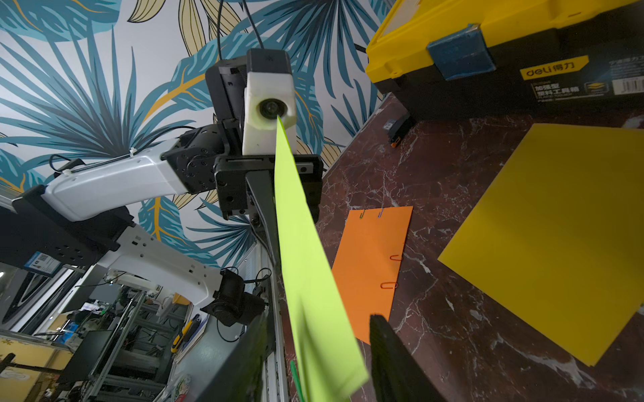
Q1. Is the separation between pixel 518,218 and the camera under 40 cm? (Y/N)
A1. Y

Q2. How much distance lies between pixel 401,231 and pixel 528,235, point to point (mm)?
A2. About 158 mm

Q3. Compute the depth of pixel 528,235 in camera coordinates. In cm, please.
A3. About 24.8 cm

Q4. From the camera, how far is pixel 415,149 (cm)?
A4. About 45.0 cm

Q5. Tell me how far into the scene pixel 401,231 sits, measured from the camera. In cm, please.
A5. About 37.6 cm

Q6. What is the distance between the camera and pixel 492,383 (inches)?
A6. About 8.5 in

